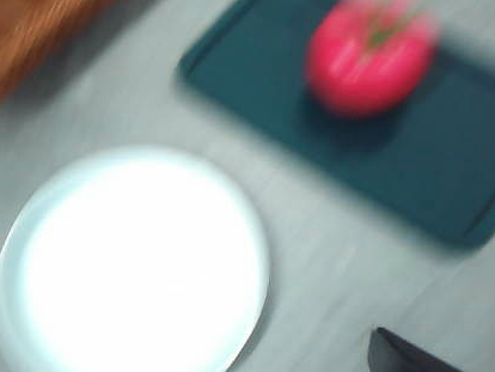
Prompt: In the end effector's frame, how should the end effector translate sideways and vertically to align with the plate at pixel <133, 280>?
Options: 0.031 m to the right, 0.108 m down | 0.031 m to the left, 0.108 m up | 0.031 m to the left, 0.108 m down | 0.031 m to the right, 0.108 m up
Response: 0.031 m to the left, 0.108 m down

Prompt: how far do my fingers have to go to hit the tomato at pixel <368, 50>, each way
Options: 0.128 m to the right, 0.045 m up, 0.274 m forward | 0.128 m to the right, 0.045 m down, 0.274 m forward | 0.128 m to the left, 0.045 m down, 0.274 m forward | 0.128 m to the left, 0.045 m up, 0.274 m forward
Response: 0.128 m to the right, 0.045 m up, 0.274 m forward

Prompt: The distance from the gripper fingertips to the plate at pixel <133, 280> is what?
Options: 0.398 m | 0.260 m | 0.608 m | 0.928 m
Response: 0.260 m

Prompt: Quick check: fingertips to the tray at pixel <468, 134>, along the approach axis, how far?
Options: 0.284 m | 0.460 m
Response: 0.284 m

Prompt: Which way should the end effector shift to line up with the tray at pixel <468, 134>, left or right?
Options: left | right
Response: right

